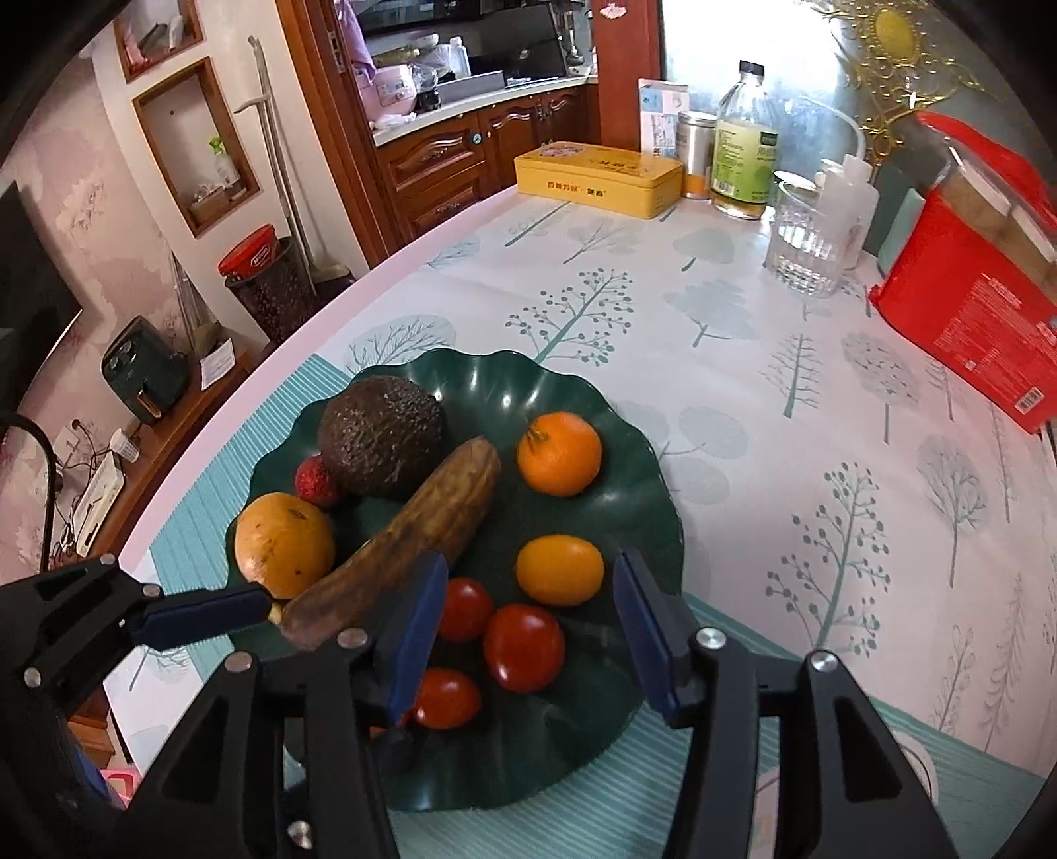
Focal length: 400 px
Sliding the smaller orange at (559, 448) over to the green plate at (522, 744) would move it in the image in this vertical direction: down.
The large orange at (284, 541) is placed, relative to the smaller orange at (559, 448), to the left in this shot.
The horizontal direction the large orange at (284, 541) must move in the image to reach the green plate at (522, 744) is right.
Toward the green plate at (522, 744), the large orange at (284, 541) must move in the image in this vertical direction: down.
